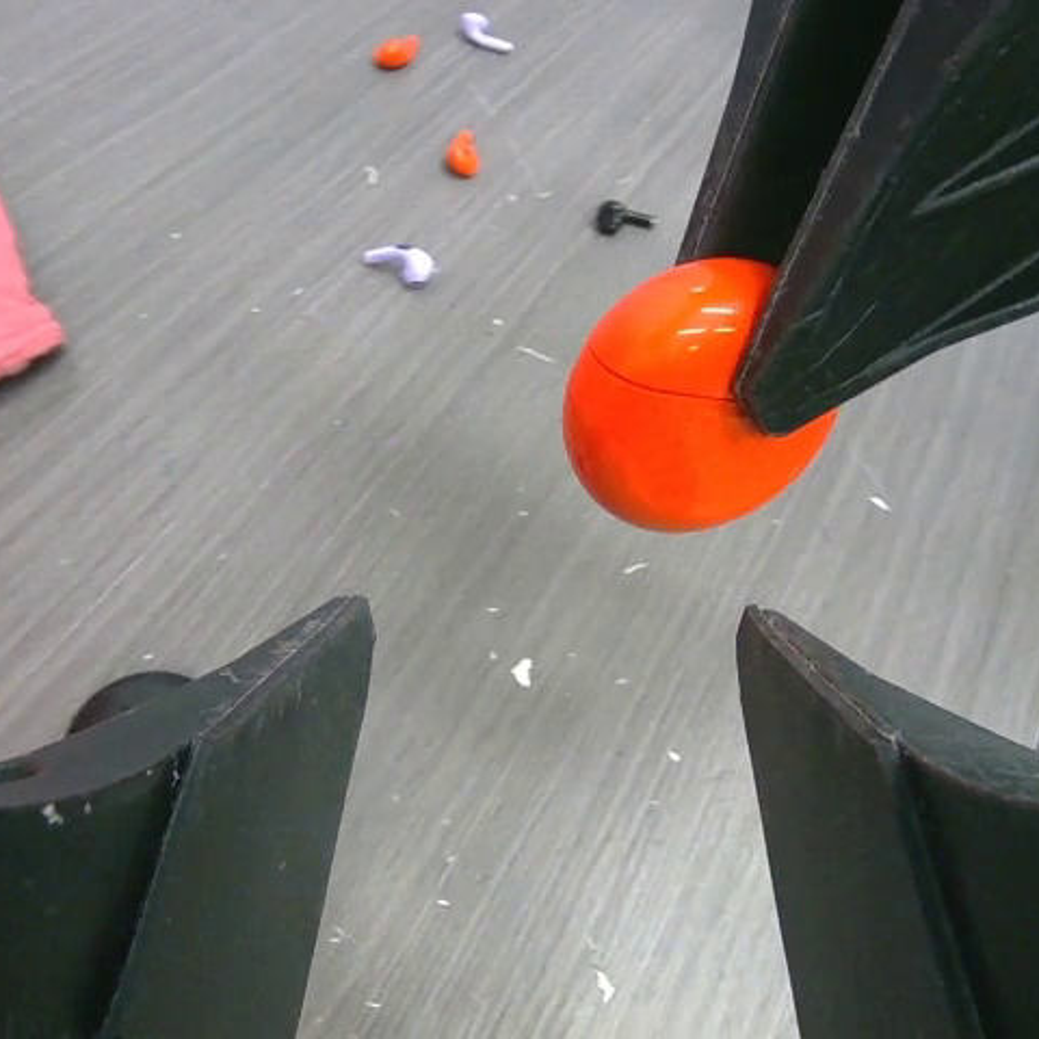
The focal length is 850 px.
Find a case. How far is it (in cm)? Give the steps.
Pixel: (678, 408)
Edges: (638, 287), (738, 517)
Size in the image = √((738 − 638)² + (517 − 287)²) = 251 px
Physical size ≈ 4.1 cm
Depth = focal length × physical size ÷ size in the image = 850 × 4.1 ÷ 251 = 13.9 cm
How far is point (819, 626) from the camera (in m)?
0.346
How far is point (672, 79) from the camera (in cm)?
51.9
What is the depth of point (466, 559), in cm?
33.2
